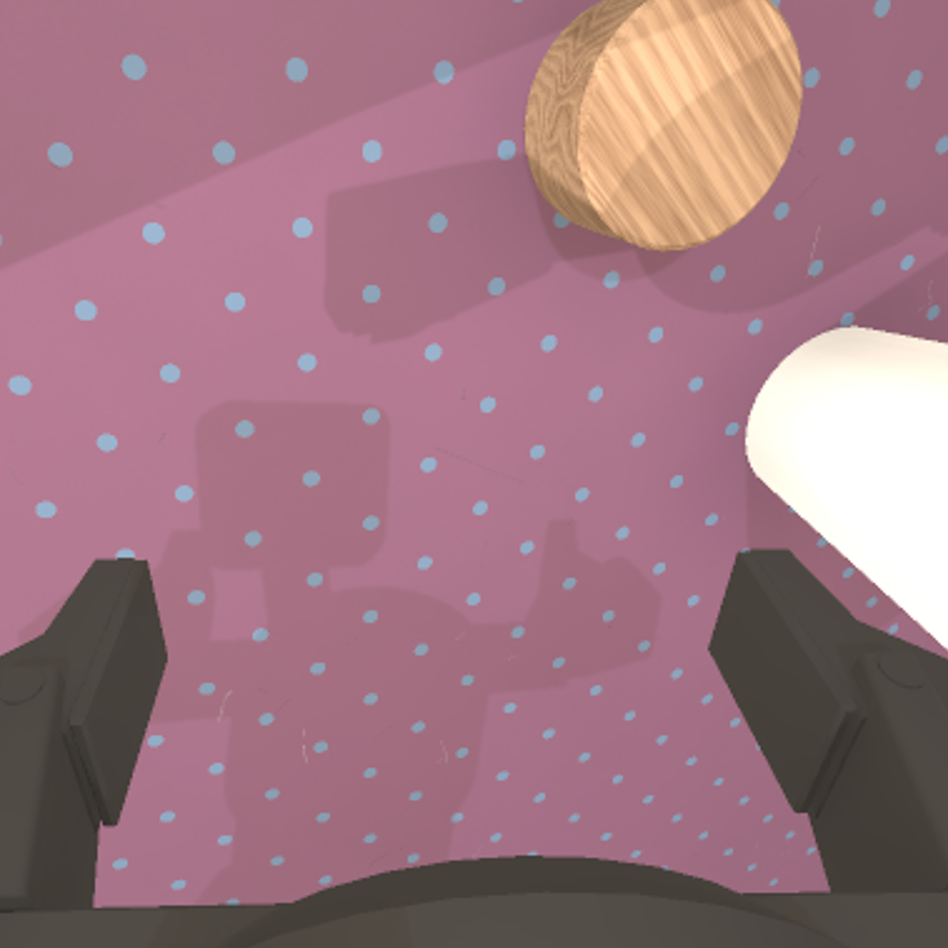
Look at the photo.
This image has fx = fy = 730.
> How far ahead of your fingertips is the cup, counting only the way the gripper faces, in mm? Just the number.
42
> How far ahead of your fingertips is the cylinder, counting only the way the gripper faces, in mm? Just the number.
67
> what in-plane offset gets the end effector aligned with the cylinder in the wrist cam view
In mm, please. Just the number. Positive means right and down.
[46, -61]
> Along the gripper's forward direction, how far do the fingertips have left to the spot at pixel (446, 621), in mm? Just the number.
72
